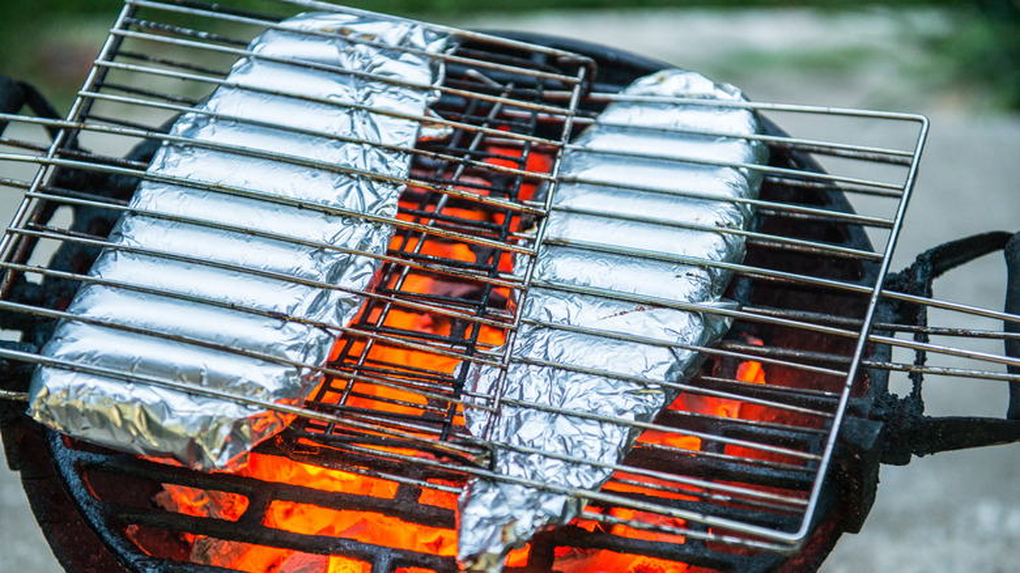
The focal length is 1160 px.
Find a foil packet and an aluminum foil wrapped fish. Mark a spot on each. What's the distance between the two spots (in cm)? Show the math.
Foil packet: pixel (595, 305), depth ~ 68.0 cm
Aluminum foil wrapped fish: pixel (237, 260), depth ~ 67.4 cm
Difference across the image ~ 21.0 cm
Depth difference = 68.0 - 67.4 = 0.6 cm
Distance = sqrt(difference across the image**2 + depth difference**2) = sqrt(21.0**2 + 0.6**2) = 21.0 cm
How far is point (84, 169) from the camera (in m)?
0.748
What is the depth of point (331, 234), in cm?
68.8
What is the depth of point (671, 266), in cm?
69.0
